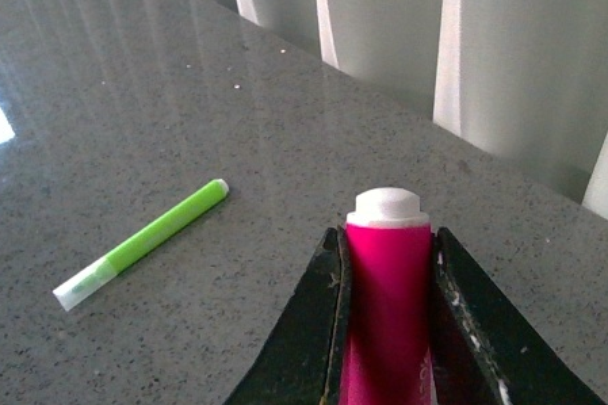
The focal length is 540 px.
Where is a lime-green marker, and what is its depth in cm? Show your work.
Position in the image: (182, 214)
Edge pixels: (60, 300), (225, 182)
Apparent size = sqrt((225 - 60)^2 + (300 - 182)^2) = 203 px
True size ≈ 13.2 cm
Distance from the camera = focal length * true size / apparent size = 540 * 13.2 / 203 = 35.1 cm
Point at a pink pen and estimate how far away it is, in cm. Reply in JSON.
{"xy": [386, 363], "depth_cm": 8.9}
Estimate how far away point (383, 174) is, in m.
0.418
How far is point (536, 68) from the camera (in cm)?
39.3
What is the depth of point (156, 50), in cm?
59.5
